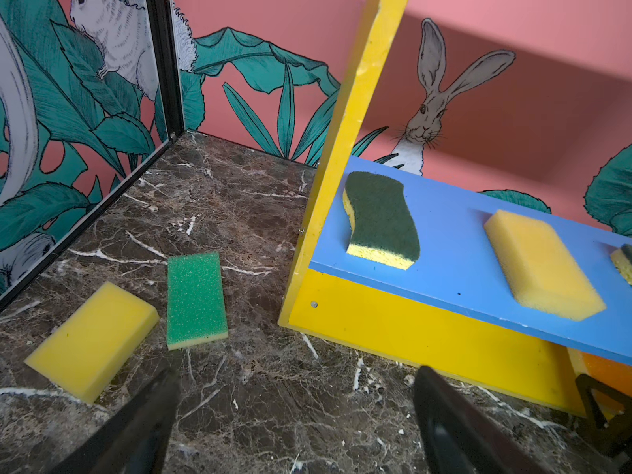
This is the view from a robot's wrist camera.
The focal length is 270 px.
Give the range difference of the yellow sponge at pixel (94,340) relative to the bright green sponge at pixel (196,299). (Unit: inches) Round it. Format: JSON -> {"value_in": -3}
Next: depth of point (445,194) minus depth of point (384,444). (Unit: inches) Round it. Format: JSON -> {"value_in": 3}
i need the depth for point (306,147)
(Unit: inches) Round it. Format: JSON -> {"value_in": 24}
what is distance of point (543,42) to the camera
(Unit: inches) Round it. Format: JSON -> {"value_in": 18}
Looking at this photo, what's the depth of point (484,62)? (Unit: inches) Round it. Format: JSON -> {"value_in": 19}
